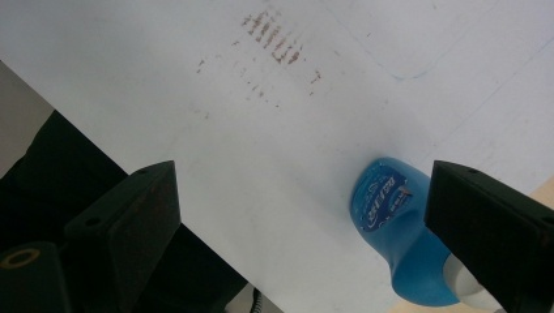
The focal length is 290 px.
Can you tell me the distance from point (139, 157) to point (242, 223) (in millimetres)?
150

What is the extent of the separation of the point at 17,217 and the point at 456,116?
2.028ft

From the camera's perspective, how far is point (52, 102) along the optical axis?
336 millimetres

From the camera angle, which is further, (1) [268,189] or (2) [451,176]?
(1) [268,189]

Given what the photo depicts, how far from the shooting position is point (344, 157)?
0.336 m

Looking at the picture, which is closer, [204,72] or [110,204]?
[110,204]

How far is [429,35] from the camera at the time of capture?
1.012 ft

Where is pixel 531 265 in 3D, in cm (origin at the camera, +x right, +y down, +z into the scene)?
(5.5, 2.4, 6.1)

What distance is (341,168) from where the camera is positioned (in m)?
0.339

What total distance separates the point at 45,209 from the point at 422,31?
0.572 meters

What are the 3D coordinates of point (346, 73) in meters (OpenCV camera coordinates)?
(0.079, -0.093, 0.319)

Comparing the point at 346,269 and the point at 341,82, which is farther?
the point at 346,269

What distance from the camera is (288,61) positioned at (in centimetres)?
31.8

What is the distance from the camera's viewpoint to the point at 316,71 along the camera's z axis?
319 mm

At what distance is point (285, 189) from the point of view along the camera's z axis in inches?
13.60

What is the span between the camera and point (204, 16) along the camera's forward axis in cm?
31.2

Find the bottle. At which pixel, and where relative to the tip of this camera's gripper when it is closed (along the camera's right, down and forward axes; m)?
(392, 215), offset (0.087, 0.043, 0.122)

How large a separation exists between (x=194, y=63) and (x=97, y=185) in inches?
10.66
